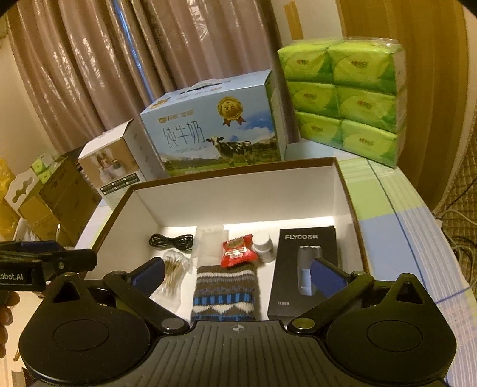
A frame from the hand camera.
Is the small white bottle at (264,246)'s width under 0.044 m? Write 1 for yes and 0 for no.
1
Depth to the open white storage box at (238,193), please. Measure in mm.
344 mm.
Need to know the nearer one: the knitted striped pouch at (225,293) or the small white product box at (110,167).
The knitted striped pouch.
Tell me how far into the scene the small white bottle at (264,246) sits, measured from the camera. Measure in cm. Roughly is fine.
30 cm.
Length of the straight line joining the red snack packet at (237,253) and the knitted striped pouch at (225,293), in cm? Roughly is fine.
6 cm.
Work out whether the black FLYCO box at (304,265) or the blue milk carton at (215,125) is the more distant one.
The blue milk carton.
